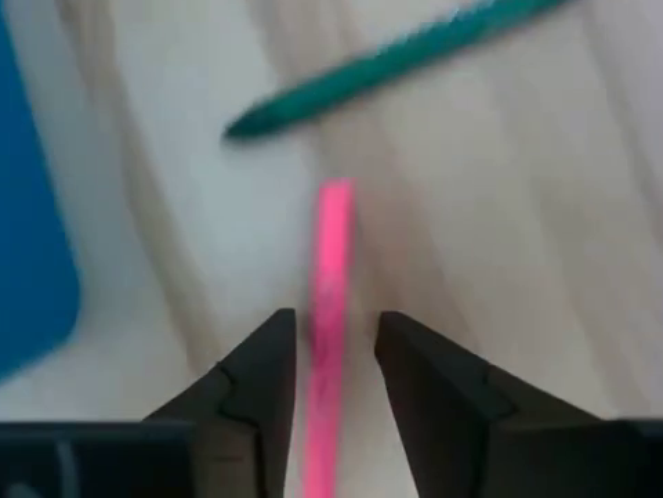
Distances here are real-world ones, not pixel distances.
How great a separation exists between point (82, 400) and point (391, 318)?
3.09 inches

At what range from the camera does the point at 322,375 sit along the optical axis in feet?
0.340

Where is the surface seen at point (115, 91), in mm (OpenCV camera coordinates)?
(-52, -37, 103)

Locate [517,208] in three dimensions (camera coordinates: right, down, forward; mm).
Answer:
(40, -9, 100)

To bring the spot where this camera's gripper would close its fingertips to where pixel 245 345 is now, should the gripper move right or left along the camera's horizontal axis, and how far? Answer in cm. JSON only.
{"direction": "left", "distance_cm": 1.8}

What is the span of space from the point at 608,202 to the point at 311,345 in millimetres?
72

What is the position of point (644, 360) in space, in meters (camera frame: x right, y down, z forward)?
(0.067, 0.024, 0.100)

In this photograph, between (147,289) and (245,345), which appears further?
(147,289)

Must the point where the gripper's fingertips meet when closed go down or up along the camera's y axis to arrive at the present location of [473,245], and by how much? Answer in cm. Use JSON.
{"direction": "up", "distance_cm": 2.1}

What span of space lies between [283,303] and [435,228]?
38 millimetres

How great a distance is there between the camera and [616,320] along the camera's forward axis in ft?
0.329

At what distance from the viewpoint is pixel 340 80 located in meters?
0.099

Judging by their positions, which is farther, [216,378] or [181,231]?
[181,231]

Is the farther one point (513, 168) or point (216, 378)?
point (513, 168)

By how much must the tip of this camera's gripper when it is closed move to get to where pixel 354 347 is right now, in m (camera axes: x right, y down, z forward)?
(0.003, 0.003, -0.007)

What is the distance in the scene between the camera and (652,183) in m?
0.099

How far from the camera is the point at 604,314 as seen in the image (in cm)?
10.0

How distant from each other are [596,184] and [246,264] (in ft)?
0.258

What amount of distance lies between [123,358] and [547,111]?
0.369 ft

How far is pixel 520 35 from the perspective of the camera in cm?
9.9

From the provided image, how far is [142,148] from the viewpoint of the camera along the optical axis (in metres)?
0.103

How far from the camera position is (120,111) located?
0.339 feet

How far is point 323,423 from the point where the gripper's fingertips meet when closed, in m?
0.022

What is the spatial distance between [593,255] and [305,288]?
6.3 cm

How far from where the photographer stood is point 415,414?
0.085m
